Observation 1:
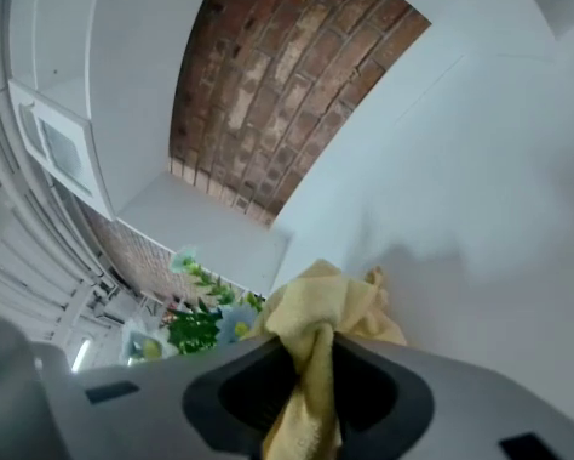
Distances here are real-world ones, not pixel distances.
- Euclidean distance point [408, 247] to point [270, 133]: 0.479 metres
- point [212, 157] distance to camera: 0.601 metres
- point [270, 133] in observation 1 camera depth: 0.496 metres
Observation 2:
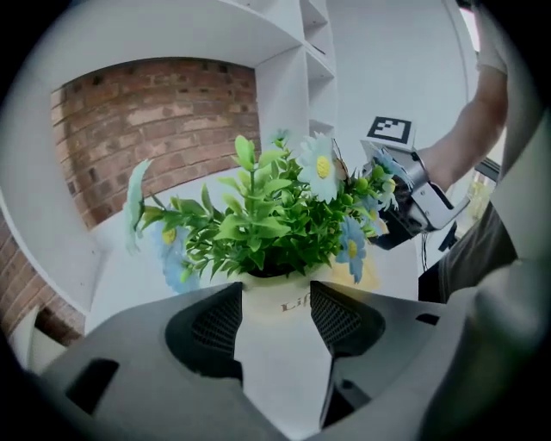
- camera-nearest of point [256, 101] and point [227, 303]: Point [227, 303]
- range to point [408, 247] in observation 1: 0.157 metres
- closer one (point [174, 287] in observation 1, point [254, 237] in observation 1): Point [254, 237] in observation 1
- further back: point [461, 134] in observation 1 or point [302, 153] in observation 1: Point [302, 153] in observation 1
